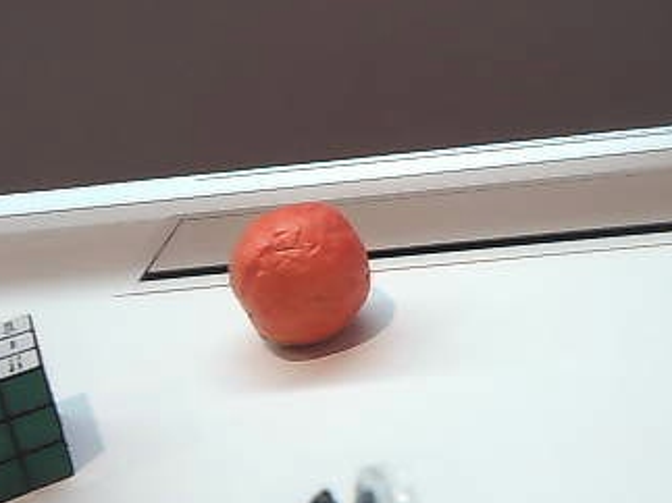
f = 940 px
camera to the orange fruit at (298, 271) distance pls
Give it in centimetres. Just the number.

46.7

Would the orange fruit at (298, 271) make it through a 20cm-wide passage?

yes

